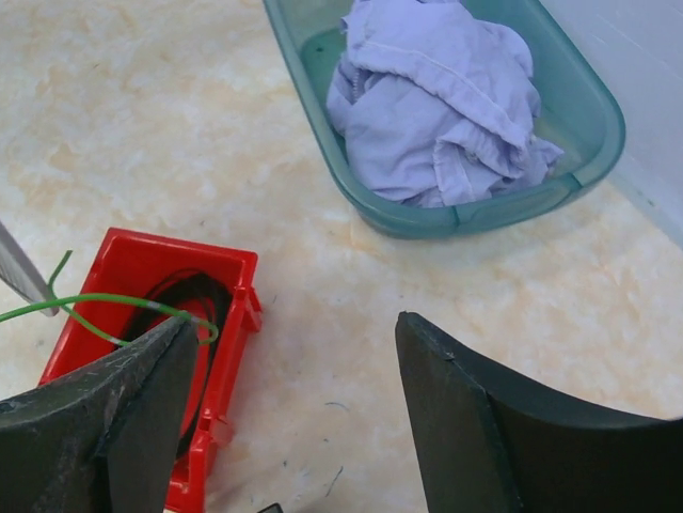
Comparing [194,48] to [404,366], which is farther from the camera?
[194,48]

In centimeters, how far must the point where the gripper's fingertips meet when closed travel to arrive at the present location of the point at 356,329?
25.0

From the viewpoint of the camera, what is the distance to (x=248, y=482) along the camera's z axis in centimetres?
33.9

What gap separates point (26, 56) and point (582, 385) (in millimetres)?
686

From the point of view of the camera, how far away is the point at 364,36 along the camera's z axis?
1.485 ft

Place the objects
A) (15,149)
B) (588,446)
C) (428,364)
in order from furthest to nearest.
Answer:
(15,149), (428,364), (588,446)

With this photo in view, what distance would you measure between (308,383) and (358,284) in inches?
3.77

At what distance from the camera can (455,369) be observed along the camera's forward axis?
98 millimetres

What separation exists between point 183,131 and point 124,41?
0.171 metres

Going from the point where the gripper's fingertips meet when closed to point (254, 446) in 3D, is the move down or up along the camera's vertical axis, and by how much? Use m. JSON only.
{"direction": "down", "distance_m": 0.124}

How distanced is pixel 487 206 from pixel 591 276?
145 mm

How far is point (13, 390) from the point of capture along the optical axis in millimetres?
361

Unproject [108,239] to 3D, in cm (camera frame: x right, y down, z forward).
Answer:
(-17.5, -1.2, 33.5)

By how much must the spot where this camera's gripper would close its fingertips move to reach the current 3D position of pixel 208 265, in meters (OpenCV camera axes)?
(-0.087, -0.015, 0.198)

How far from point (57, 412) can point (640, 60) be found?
1.702 ft

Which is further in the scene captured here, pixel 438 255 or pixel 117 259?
pixel 438 255

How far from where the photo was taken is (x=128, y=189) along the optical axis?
1.474 feet

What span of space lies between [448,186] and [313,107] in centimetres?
13.5

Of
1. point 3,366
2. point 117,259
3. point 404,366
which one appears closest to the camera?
point 404,366

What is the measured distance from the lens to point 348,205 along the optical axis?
0.447m

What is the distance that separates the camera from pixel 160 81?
0.515 metres

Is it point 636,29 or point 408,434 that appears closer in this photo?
point 408,434

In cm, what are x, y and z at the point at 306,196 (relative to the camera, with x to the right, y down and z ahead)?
(-3.5, -5.9, 45.1)

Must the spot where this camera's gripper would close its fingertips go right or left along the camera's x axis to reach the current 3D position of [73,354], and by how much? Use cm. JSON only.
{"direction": "left", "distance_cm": 17.2}

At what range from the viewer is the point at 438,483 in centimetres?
10.9

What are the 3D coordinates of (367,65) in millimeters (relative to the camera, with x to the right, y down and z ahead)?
(24, -177, 432)

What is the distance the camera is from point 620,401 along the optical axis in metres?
0.375
